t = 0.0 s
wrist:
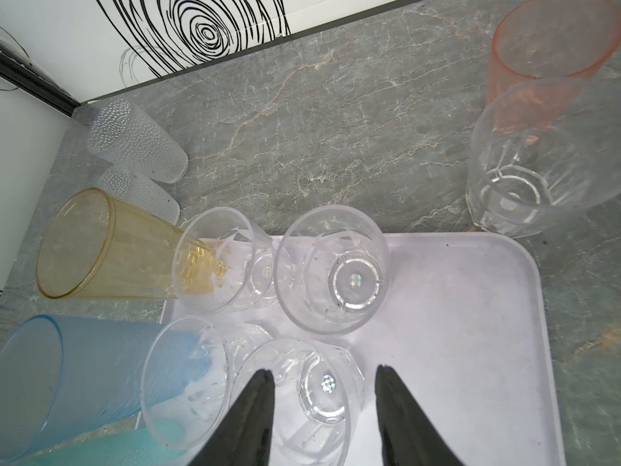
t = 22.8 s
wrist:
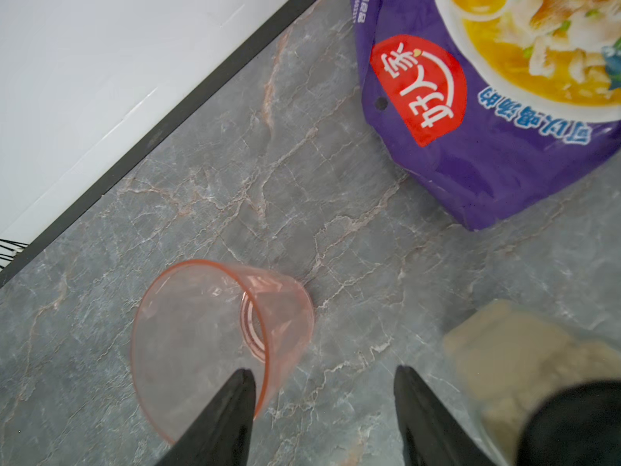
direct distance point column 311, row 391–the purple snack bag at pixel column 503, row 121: 18.9 cm
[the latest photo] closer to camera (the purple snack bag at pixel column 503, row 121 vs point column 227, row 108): the purple snack bag at pixel column 503, row 121
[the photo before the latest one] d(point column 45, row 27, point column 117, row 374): 64.1 cm
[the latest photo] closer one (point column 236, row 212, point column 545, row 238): point column 545, row 238
